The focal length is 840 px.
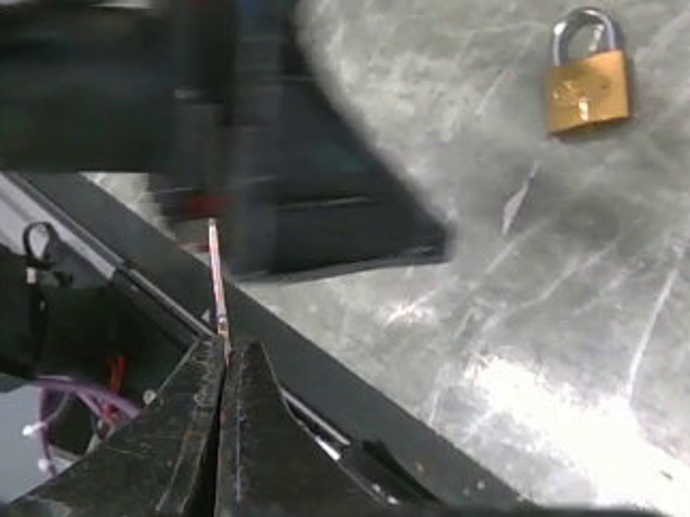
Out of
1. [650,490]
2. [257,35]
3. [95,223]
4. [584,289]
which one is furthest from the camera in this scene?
[95,223]

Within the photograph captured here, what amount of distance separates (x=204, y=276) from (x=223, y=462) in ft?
1.514

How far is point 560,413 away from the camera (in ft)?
1.266

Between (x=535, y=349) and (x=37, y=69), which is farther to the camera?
(x=535, y=349)

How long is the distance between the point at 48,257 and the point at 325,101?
45.2cm

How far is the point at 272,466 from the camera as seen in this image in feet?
0.286

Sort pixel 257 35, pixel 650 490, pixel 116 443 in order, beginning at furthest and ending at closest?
pixel 650 490, pixel 257 35, pixel 116 443

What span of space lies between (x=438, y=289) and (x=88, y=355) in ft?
0.839

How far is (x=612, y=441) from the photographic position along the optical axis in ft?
1.215

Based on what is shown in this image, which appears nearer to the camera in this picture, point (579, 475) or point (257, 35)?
point (257, 35)

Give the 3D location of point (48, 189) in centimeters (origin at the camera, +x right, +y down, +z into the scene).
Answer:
(-24.7, -5.8, 67.7)

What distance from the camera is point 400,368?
441 millimetres

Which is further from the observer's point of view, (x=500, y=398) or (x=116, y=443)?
(x=500, y=398)

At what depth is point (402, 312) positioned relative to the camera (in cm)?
44.4

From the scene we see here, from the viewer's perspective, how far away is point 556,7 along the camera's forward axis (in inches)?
16.26

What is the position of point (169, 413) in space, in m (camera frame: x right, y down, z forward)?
(-0.022, 0.019, 0.103)

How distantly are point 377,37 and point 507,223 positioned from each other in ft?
0.459

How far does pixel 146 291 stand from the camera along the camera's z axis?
58.1cm

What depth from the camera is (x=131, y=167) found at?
274mm

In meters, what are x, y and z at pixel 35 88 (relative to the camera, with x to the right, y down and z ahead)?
(-0.093, -0.051, 0.244)

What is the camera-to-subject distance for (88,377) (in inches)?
22.05

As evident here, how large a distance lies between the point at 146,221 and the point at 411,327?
0.239 meters

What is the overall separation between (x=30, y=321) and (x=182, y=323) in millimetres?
99
